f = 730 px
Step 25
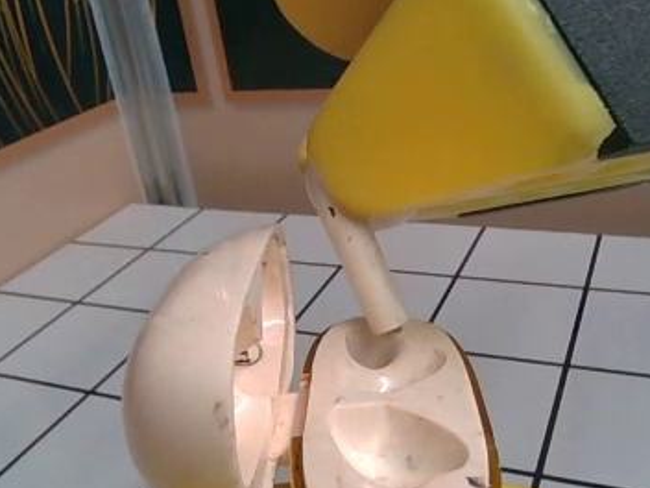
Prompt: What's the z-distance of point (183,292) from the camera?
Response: 7.9 cm

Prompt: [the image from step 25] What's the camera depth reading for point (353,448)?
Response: 8.1 cm

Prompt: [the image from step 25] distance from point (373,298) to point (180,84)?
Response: 74.5 cm

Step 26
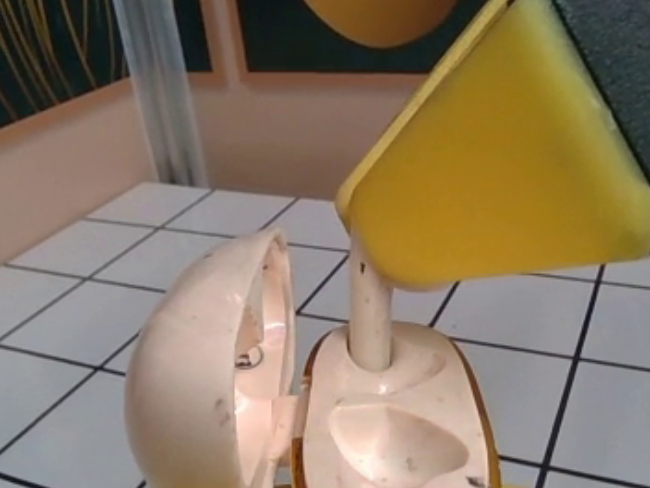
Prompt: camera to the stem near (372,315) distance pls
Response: 9.5 cm

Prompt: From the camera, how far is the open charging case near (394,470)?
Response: 7.9 cm

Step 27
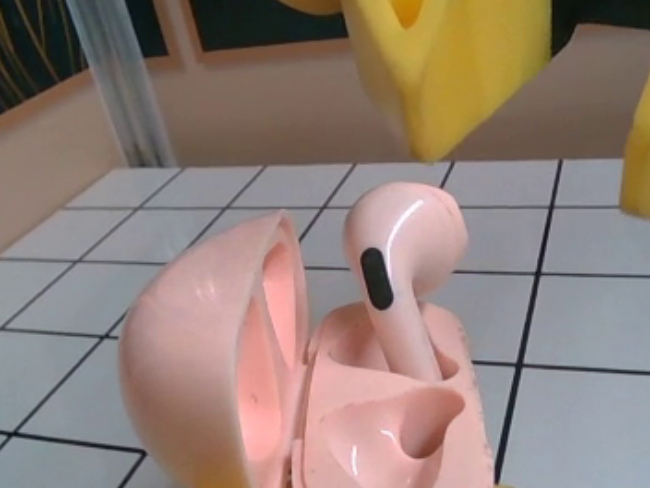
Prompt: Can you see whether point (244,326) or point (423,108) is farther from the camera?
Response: point (423,108)

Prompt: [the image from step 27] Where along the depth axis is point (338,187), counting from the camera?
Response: 69.3 cm

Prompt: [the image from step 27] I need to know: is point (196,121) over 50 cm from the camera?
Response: yes

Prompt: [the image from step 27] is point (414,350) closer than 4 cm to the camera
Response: no

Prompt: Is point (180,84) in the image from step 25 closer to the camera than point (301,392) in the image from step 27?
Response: no

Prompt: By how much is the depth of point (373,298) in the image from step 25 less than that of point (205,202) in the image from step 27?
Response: 62.3 cm

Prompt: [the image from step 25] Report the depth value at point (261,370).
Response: 9.3 cm

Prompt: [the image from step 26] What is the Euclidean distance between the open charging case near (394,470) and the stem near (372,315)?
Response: 2.3 cm

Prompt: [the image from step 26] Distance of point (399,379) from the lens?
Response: 9.0 cm

